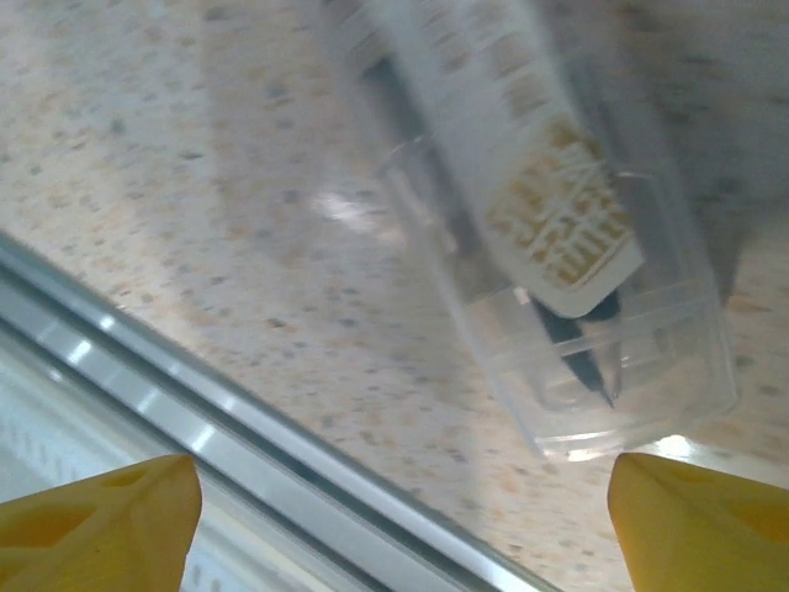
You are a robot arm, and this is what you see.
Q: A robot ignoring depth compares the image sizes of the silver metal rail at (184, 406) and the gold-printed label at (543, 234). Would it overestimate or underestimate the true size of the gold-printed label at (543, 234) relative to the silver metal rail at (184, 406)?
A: Overestimate.
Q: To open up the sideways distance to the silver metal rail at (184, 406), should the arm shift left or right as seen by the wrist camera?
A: Right.
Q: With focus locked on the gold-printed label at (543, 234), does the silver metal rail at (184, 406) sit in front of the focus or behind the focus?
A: Behind the focus.
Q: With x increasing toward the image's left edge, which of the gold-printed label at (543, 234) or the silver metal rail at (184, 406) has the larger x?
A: The silver metal rail.
